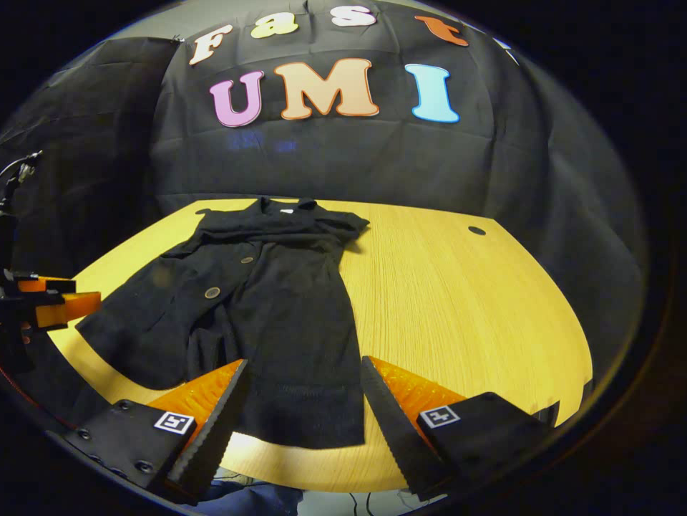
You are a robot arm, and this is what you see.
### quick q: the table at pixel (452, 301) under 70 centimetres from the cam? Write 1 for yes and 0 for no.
1

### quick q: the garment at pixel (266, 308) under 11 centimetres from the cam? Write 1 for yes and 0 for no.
0

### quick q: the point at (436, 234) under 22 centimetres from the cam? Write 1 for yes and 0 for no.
0

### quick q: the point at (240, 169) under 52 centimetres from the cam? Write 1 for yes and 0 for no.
0

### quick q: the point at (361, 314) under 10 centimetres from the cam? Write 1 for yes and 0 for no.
0

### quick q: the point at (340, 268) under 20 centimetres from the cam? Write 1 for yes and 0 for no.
0

